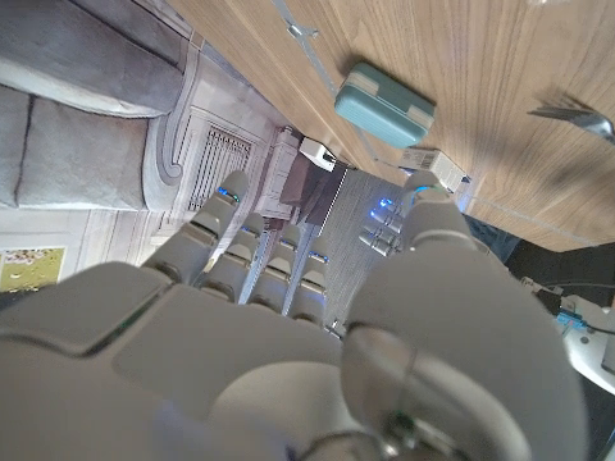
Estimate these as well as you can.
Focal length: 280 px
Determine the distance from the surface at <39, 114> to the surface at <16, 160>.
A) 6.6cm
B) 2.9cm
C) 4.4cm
A) 6.6cm

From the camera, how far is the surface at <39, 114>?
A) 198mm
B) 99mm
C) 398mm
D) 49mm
C) 398mm

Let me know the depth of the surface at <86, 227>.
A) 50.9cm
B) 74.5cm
A) 50.9cm

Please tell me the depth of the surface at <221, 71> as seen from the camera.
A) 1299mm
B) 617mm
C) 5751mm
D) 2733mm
B) 617mm

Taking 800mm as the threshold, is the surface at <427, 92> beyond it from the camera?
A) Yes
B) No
B) No

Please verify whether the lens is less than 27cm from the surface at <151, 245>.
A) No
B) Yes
A) No

